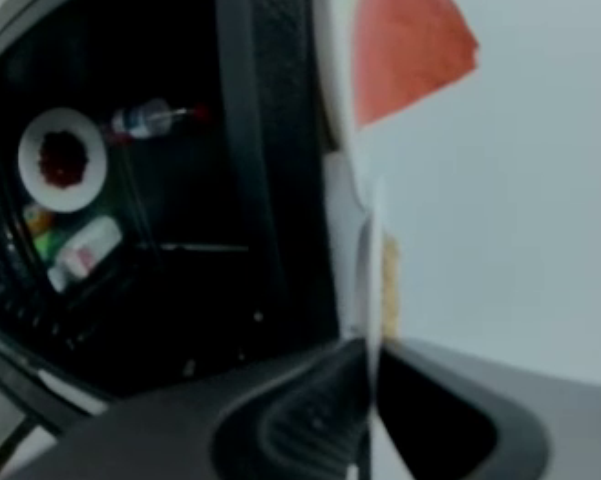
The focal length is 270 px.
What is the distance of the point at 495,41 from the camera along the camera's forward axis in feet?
0.939

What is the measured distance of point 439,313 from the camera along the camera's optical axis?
19.55 inches

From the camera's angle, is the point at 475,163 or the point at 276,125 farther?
the point at 475,163

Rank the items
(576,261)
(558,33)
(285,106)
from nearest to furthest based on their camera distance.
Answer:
(285,106), (558,33), (576,261)

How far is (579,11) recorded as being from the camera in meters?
0.207

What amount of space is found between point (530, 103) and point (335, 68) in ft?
1.428

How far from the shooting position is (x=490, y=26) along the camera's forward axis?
279mm

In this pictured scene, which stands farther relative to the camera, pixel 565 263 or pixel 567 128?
pixel 565 263

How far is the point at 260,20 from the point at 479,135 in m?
0.415

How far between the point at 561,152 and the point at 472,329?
0.391m

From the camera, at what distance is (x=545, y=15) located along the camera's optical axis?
23.7 centimetres

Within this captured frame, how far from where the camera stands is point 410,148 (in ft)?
1.299

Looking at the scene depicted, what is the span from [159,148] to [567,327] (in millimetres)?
903

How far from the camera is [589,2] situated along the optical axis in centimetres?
19.2

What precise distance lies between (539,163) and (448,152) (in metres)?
0.168

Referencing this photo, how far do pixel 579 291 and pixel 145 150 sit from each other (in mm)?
894

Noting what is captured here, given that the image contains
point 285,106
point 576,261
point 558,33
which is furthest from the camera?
point 576,261

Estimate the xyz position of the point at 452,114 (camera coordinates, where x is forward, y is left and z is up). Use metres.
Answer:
(0.354, -0.231, 0.196)

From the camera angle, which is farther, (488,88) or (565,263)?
(565,263)

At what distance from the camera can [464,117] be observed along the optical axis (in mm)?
350

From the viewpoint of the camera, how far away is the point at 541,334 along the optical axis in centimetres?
45.6

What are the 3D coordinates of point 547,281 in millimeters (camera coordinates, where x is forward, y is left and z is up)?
(410, -477, -101)

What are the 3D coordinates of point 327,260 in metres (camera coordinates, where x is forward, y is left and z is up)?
(0.120, -0.012, -0.009)
